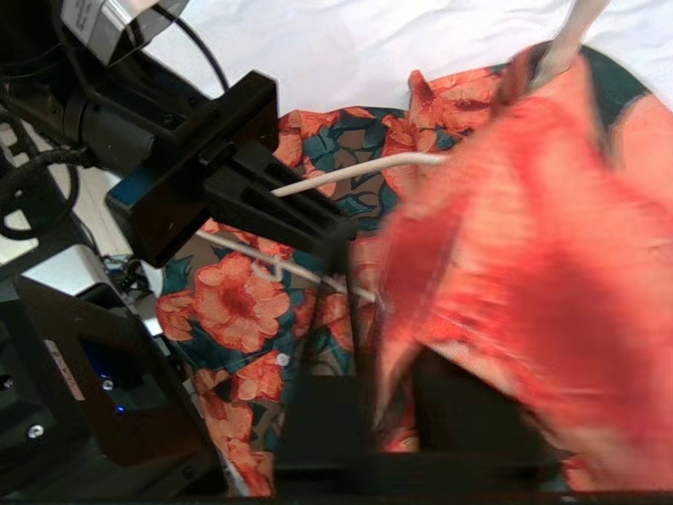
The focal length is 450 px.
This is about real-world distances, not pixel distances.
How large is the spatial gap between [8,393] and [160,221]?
0.123m

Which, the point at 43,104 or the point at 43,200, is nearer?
the point at 43,104

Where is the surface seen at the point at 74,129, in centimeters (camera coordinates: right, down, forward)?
(-14.1, -6.6, 24.3)

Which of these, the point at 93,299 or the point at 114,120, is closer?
the point at 114,120

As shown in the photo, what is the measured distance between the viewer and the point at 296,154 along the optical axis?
471 millimetres

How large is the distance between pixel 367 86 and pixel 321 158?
3.91 inches

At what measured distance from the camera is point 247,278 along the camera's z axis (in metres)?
0.479

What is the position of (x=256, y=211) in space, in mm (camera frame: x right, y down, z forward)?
(-40, -21, 226)

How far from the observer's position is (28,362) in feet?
0.813

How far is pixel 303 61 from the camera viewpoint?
502mm

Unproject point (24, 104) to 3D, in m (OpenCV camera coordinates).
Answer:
(-0.169, -0.081, 0.245)

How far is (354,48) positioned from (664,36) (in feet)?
1.030

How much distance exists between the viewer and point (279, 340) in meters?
0.455

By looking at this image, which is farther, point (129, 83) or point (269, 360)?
point (269, 360)

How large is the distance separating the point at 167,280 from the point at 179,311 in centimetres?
4.0

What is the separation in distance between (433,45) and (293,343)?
0.348 meters

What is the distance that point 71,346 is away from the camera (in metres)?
0.299

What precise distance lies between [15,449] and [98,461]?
0.153 ft

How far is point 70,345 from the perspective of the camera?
30.1 centimetres

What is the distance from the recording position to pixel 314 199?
229mm

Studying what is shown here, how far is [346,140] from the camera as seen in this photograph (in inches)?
18.25
